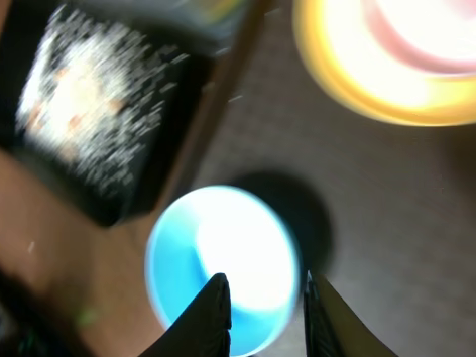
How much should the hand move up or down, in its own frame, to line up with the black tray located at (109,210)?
down by 9.5 centimeters

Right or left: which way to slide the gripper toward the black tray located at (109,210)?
left

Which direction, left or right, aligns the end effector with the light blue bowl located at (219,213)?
left

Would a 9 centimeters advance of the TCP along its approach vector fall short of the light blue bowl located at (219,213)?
yes

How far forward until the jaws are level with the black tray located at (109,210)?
21.8 centimeters

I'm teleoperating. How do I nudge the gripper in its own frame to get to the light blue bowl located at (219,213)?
left by 3.5 centimeters / down by 6.7 centimeters / forward by 16.5 centimeters

